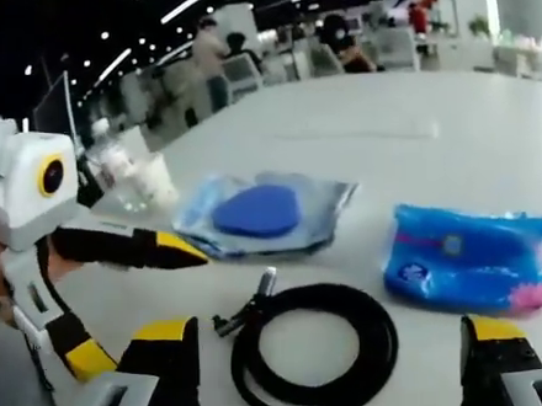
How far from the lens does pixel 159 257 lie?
0.654 ft

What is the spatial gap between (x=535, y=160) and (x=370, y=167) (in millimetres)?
237

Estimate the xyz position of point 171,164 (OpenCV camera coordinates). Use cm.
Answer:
(-24.3, -9.2, 59.9)

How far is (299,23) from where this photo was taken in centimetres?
300.5

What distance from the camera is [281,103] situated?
749 mm

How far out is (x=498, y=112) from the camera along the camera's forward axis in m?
0.337

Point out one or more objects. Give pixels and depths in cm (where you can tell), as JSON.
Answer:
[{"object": "bag", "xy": [259, 212], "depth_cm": 28.3}, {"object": "cable", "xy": [315, 350]}, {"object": "packet", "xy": [473, 255], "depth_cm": 14.1}]

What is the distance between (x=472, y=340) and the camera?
63 mm

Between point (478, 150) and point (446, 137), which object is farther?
point (446, 137)

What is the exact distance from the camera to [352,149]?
1.197 ft

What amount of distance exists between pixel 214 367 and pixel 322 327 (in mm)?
87

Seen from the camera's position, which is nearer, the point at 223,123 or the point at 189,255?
the point at 189,255

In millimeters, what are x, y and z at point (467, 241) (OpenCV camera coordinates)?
(135, 27, 143)

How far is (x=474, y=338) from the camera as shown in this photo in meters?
0.063

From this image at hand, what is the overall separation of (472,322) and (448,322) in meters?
0.074

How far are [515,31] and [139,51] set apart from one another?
707.4cm

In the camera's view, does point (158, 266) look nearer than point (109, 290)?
Yes

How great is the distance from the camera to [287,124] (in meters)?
0.552
